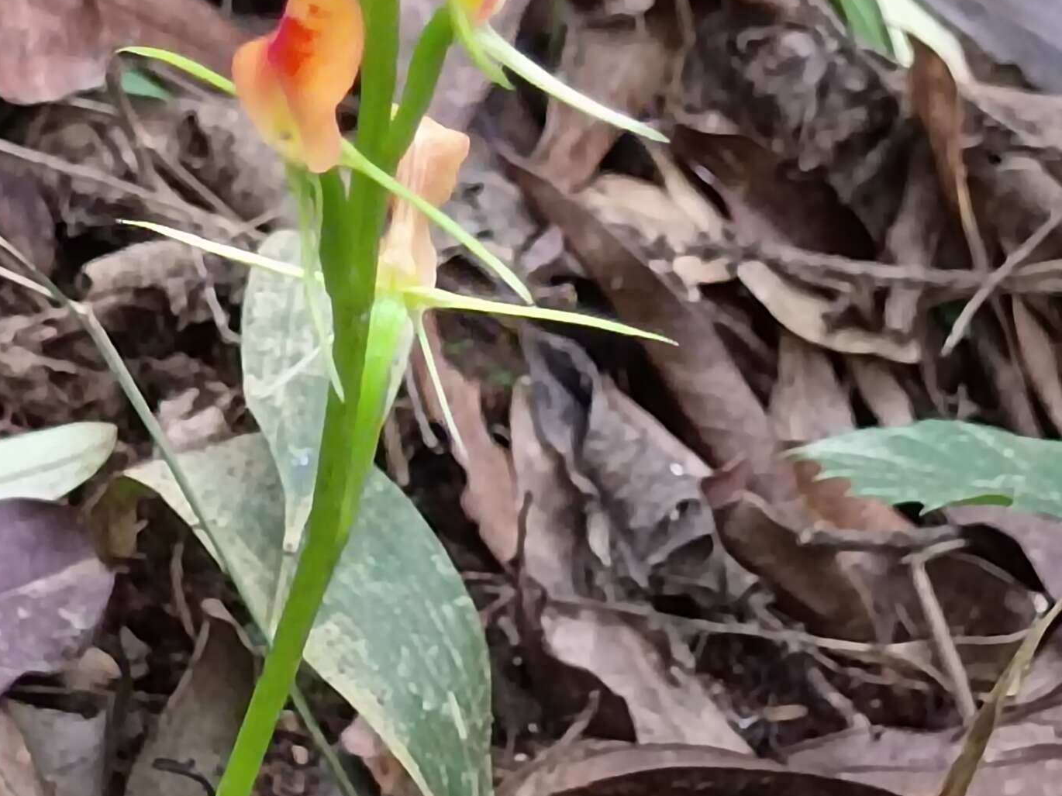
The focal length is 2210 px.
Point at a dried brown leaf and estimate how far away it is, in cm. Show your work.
Pixel: (597, 630)
Opposite edges: (515, 394), (677, 738)
Span in the image = √((677 − 515)² + (738 − 394)²) = 380 px
Physical span ≈ 3.9 cm
Depth = focal length × physical span ÷ span in the image = 2210 × 3.9 ÷ 380 = 22.7 cm
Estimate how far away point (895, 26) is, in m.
0.278
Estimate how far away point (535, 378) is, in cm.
24.9
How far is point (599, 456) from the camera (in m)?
0.242
